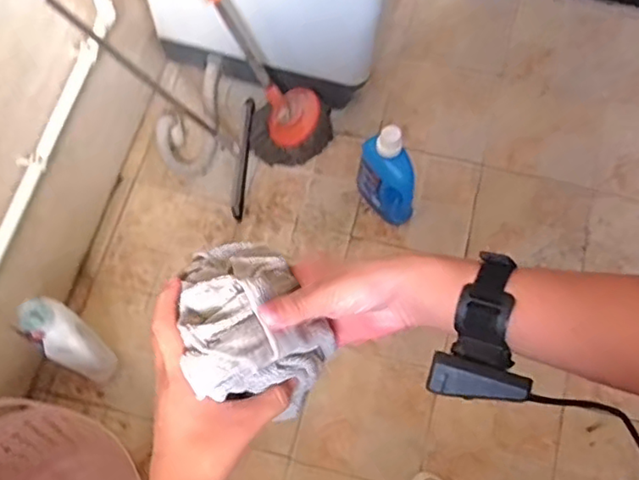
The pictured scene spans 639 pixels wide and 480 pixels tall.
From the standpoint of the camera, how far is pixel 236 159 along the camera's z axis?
5.449ft

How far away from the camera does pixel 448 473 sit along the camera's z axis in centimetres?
132.7

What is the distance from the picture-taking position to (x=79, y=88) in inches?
52.69

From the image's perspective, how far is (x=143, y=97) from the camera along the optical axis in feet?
5.263

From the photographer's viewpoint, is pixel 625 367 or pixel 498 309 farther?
pixel 498 309

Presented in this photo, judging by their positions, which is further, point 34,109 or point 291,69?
point 291,69

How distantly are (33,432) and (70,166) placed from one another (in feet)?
1.892

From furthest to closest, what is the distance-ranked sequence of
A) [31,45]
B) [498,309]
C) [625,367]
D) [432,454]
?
[432,454] → [31,45] → [498,309] → [625,367]

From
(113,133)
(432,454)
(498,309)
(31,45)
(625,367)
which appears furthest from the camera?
(113,133)

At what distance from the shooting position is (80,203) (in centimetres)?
143.2

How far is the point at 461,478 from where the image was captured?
4.341ft

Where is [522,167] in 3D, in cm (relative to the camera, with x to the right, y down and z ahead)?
(54.0, -18.0, 167.9)

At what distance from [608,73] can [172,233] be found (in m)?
1.283

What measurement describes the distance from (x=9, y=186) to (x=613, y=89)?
1563 mm

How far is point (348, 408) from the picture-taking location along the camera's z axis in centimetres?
142.8

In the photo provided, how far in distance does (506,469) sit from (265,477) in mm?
557

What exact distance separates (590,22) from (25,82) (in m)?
1.502

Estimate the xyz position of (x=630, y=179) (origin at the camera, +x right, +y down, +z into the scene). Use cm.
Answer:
(83.4, -15.0, 169.3)

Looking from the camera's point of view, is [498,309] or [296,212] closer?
[498,309]

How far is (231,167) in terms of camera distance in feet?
5.433

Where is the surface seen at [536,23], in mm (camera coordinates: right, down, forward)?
(612, -596, 1848)

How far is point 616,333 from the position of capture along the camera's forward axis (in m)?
0.358

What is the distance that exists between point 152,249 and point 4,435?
0.609 m
